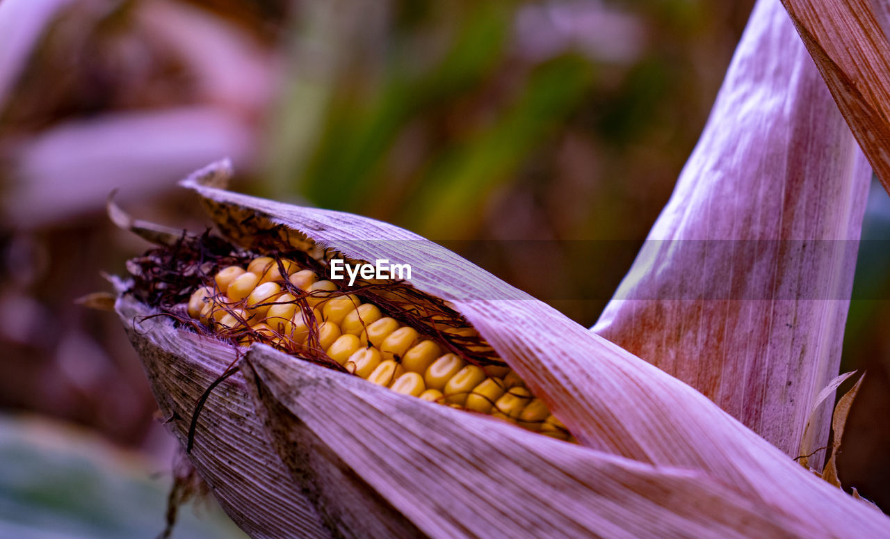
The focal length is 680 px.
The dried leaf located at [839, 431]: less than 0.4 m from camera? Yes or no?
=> yes
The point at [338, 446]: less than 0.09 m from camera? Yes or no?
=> no
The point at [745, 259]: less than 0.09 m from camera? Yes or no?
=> no
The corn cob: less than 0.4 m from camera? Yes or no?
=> yes
